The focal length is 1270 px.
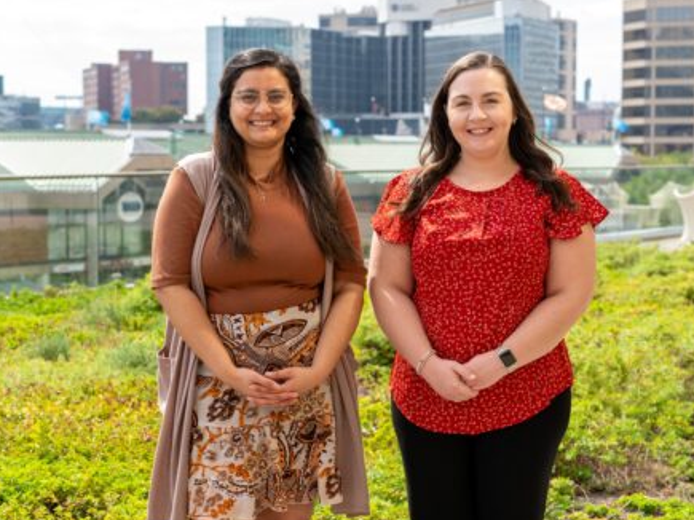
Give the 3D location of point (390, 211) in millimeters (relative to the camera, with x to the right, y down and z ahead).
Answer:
(127, -143, 3733)

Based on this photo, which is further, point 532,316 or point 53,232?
point 53,232

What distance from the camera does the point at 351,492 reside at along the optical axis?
12.4ft

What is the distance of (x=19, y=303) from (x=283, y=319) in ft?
29.1

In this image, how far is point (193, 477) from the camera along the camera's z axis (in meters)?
3.56

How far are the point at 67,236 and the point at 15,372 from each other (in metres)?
4.88

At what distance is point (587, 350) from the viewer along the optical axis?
8.48 metres

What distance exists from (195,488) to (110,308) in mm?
7549

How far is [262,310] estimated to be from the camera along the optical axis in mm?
3604

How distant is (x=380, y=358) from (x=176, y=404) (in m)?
5.48

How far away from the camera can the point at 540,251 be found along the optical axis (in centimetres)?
360

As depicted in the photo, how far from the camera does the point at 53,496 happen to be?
5.55 m

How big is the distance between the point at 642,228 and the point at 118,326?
13157 millimetres

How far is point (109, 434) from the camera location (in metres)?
6.48

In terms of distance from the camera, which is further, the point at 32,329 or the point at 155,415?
the point at 32,329

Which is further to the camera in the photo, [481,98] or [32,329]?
[32,329]

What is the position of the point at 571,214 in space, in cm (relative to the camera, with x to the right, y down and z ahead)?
(65, -13, 362)

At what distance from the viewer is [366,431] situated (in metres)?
6.80

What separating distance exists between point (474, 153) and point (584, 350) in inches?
200

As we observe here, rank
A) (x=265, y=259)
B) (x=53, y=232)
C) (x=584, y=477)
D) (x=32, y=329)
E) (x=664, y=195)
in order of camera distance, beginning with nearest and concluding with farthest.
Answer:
(x=265, y=259) → (x=584, y=477) → (x=32, y=329) → (x=53, y=232) → (x=664, y=195)

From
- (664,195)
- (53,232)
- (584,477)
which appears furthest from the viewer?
(664,195)

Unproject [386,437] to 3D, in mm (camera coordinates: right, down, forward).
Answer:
(209, 933, 6634)

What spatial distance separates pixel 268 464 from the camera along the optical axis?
3598 millimetres
